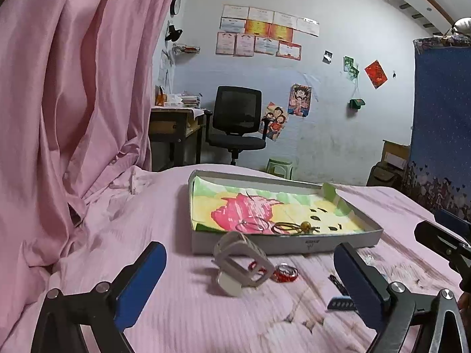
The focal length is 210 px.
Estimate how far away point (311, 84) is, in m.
2.078
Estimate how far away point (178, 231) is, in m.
0.279
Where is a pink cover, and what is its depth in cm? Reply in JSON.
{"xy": [276, 335], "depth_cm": 13.5}
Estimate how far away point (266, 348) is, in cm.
12.2
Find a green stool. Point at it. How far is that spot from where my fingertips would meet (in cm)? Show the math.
Where the fingertips would meet: at (250, 239), depth ~ 13.1 cm
Green stool: at (280, 167), depth ~ 207.0 cm
Ahead = object depth - fingertip depth = 207.0 - 13.1 = 193.9 cm
Right of the fingertips ~ 30.4 cm
Down from the fingertips ~ -21.7 cm
Total distance = sqrt(ahead**2 + right**2 + down**2) = sqrt(193.9**2 + 30.4**2 + (-21.7)**2) = 197.5 cm
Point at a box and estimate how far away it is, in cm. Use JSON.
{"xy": [202, 240], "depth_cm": 23.2}
